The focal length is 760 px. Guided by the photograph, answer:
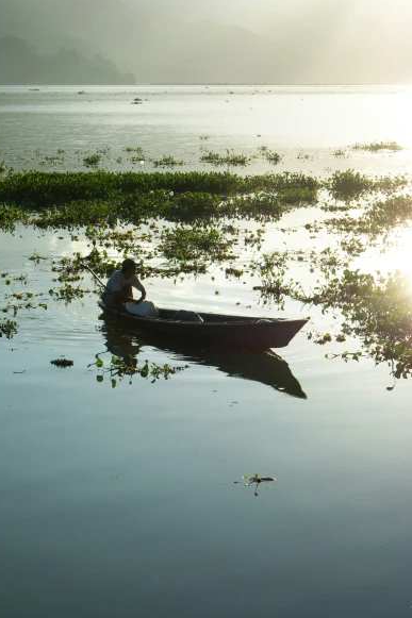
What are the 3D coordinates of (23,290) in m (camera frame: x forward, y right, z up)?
(17.57, -4.26, 0.43)

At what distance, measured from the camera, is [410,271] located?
1950 cm

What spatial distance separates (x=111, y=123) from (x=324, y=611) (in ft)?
250

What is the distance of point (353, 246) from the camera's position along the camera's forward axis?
74.5ft

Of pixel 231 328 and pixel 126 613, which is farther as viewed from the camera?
pixel 231 328

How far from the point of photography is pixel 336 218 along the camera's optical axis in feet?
91.3

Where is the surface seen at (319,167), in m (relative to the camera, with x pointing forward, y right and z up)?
(43.91, 6.63, 8.25)

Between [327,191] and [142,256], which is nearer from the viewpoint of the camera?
[142,256]

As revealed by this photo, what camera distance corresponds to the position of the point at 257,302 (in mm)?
17056

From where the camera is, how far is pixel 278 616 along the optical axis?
22.5ft

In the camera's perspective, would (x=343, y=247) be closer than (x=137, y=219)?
Yes

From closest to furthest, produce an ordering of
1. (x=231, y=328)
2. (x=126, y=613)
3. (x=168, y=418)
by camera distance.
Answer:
(x=126, y=613) < (x=168, y=418) < (x=231, y=328)

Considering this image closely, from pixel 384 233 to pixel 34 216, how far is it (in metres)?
12.4

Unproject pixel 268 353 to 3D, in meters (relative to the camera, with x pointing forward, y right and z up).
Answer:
(14.07, 1.16, -0.82)

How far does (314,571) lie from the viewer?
24.6 feet

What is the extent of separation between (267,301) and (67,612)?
1105 centimetres

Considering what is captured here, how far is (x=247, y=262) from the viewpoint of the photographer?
20.7 meters

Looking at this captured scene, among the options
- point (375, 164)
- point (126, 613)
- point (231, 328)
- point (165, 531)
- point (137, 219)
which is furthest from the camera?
point (375, 164)

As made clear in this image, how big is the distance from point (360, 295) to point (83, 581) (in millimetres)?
11092

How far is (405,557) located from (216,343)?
6.68 m

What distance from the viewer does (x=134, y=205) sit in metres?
28.2

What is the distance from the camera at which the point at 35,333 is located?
14696 mm

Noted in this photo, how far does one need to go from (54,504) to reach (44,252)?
46.0 ft
